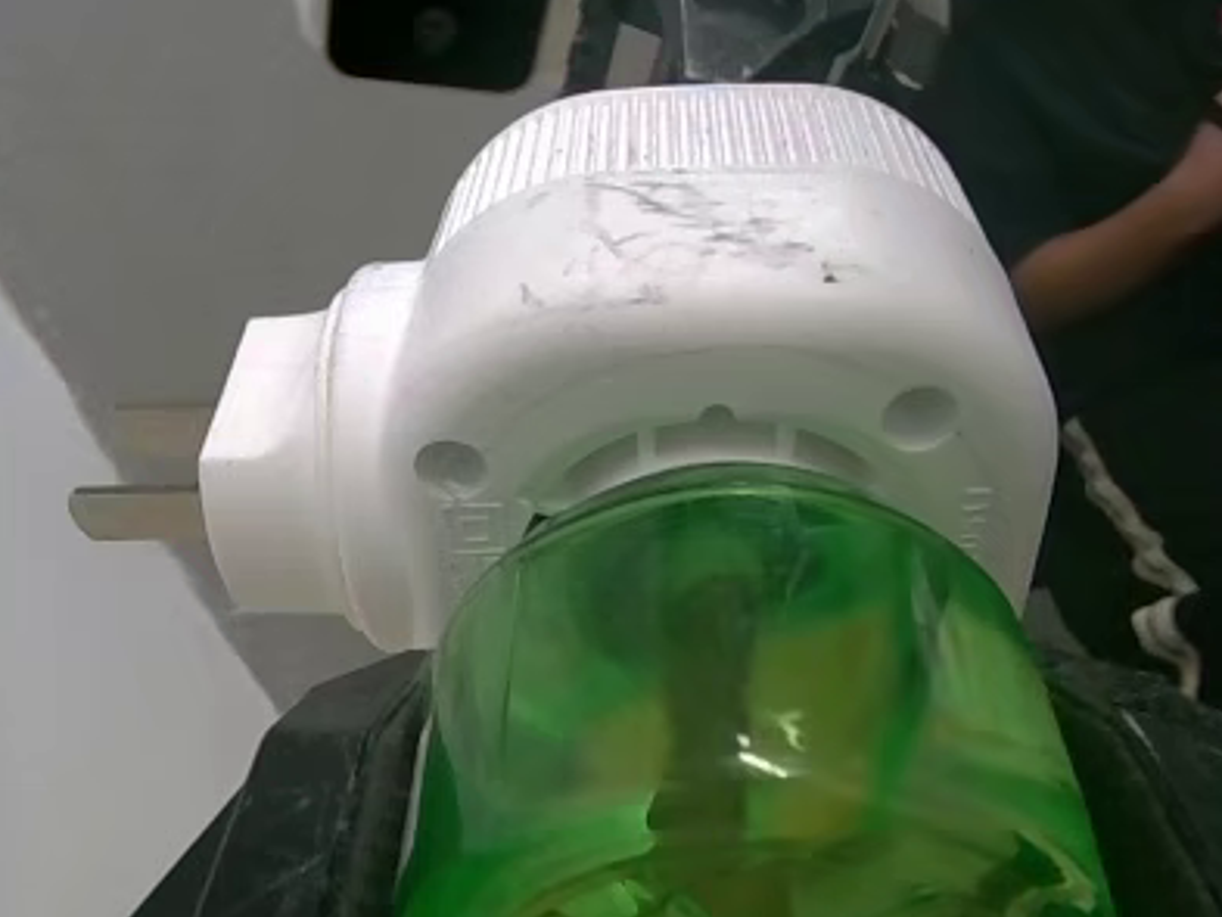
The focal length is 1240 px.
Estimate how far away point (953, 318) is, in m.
0.08
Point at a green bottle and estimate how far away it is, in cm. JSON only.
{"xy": [754, 893], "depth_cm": 6.8}
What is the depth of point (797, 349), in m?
0.08
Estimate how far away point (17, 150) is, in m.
0.58
